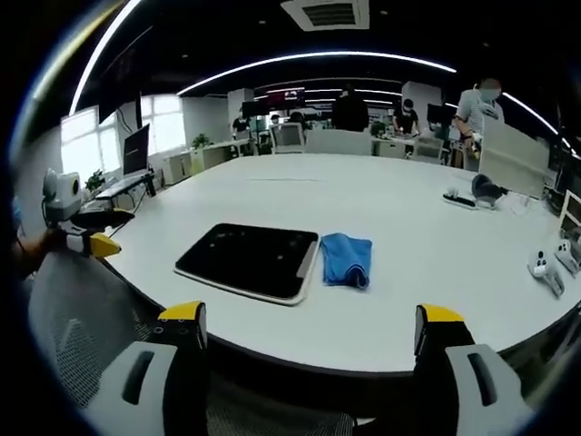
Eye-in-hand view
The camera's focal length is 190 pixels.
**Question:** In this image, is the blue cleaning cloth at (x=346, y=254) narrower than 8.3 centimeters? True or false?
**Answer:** true

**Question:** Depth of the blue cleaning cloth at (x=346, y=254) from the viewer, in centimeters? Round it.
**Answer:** The depth is 25 centimeters.

